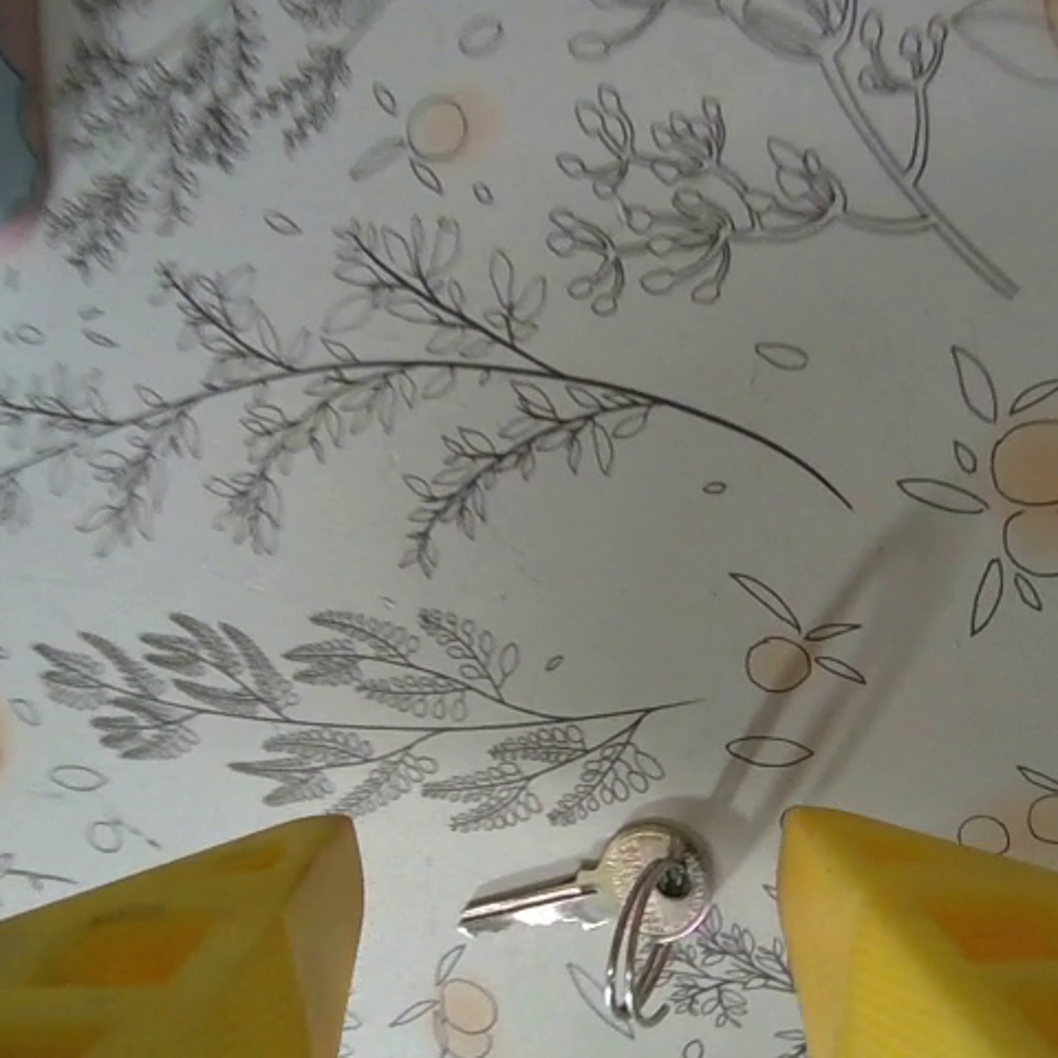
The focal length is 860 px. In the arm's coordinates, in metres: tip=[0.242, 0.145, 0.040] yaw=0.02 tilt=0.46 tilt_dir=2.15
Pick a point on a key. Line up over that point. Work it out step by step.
Key: at (589, 880)
Where the gripper would land: (625, 763)
Error right in the picture ≈ -0.005 m
Error up in the picture ≈ -0.018 m
Picture right, in the arm's axes = (cos(yaw), sin(yaw)) = (cos(0.02), sin(0.02)) = (1.000, 0.020)
Picture up, in the arm's axes = (-sin(yaw), cos(yaw)) = (-0.020, 1.000)
Move = error right × picture right + error up × picture up = -0.005 × (1.000, 0.020) + (-0.018) × (-0.020, 1.000) = (-0.005, -0.018) m
New position = tip + move = (0.242, 0.145) + (-0.005, -0.018) = (0.237, 0.127) m
Distance to move = √((-0.005)² + (-0.018)²) = 0.019 m
Lined up to begin with (within 0.02 m)? 0.019 < 0.02, so yes
